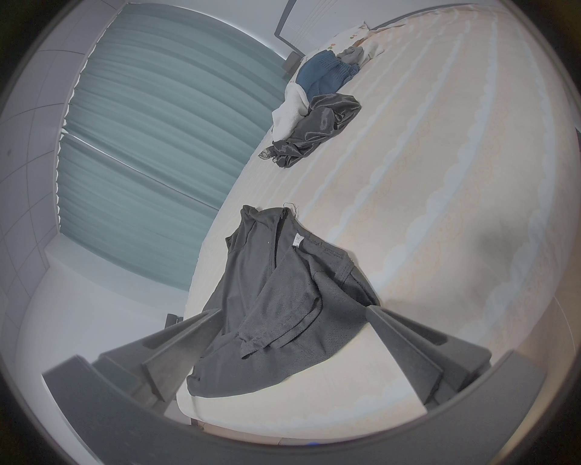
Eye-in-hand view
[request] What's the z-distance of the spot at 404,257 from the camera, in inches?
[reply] 4.1 in
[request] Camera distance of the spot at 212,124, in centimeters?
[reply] 120.6 cm
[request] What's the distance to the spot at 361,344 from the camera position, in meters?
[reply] 0.099 m
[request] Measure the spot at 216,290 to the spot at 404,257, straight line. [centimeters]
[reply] 47.5 cm
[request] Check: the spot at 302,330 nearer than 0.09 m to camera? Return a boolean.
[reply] False
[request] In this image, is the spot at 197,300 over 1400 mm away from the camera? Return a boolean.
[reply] False
